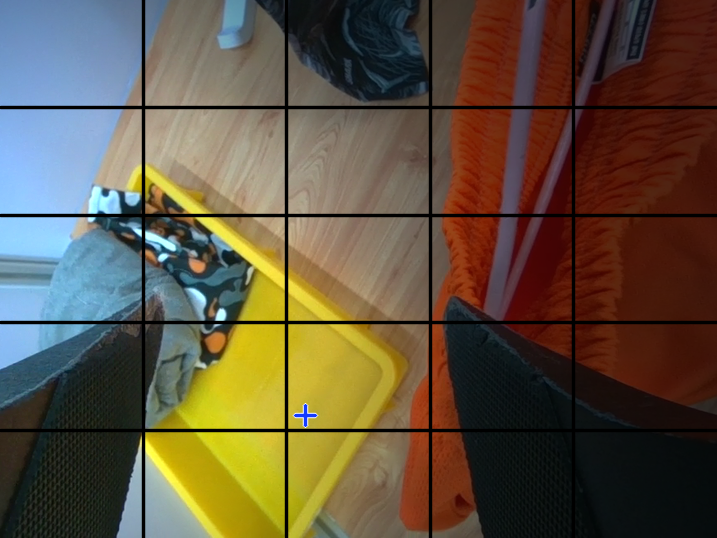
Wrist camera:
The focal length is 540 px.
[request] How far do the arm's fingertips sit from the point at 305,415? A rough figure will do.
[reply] 39 centimetres
